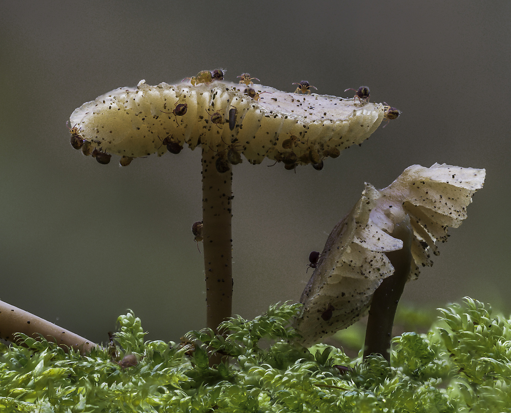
1. Depth of the mushroom stem at (216,238) from the viewer? Reply in plain English.
About 3.4 centimetres.
2. How distant is the dark brown insect at (197,232) from the mushroom stem at (216,238)? Reply in plain English.
They're about 0.3 centimetres apart.
3. How far off is the mushroom at (223,142) from whoever took this picture? Reply in plain English.
It's roughly 3.1 centimetres from the lens.
4. Report the point-to-point distance between the mushroom at (223,142) and the spot at (406,233). Reply in plain English.
approx 1.0 centimetres
5. Quick one: depth of the dark brown insect at (197,232)? Reply in plain English.
3.6 centimetres or so.
